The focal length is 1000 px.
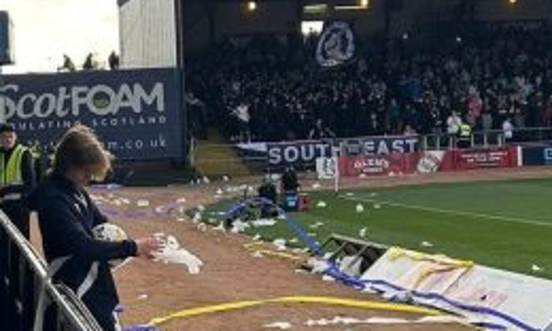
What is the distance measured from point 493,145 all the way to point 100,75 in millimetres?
15045

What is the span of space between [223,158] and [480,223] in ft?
63.1

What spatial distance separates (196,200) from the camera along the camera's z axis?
1094 inches

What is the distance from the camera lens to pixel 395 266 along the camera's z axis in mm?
13505

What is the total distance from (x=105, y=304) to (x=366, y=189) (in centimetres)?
2403

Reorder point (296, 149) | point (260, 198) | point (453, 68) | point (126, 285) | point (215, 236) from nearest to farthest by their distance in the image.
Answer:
1. point (126, 285)
2. point (215, 236)
3. point (260, 198)
4. point (296, 149)
5. point (453, 68)

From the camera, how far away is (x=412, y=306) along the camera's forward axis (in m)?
12.0

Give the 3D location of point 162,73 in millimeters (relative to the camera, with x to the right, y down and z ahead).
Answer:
(-4283, -3492, 37511)

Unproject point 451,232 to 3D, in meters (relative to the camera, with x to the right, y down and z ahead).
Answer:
(3.20, 1.24, 19.17)

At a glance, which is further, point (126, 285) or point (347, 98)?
point (347, 98)

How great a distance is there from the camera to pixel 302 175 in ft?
117

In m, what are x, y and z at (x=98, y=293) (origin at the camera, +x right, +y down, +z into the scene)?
(-1.05, 0.76, 5.82)

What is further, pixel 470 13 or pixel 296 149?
pixel 470 13

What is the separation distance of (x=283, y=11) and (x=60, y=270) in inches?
1678

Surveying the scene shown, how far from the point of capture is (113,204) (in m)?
25.8

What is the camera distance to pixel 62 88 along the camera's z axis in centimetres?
3677

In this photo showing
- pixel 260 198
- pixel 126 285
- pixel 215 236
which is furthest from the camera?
pixel 260 198

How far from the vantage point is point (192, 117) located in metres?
40.3

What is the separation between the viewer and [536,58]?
46.2 m

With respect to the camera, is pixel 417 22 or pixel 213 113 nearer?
pixel 213 113

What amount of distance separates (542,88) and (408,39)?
279 inches

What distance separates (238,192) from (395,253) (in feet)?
52.5

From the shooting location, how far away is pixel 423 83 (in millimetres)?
43566
